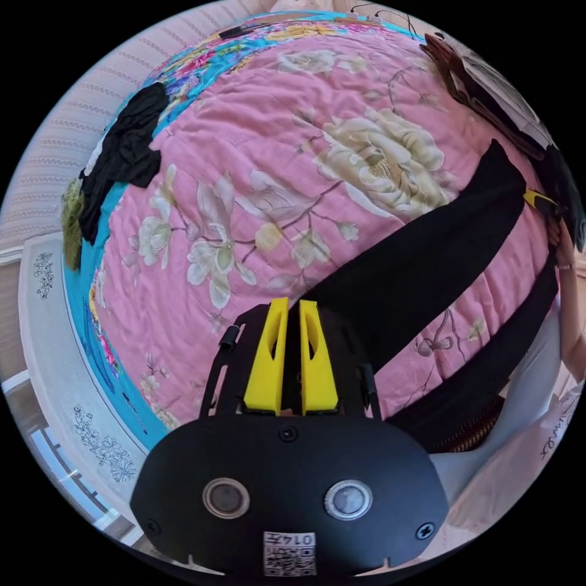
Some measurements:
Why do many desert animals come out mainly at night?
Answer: They avoid the heat of the day and lose less water when it is cooler.
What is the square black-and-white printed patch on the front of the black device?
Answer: A QR code label
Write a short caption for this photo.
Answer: Gripper over a bed with black clothing
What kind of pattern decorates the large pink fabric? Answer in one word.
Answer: Floral
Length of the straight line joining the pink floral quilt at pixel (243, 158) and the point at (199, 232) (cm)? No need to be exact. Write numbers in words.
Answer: Thirteen centimetres.
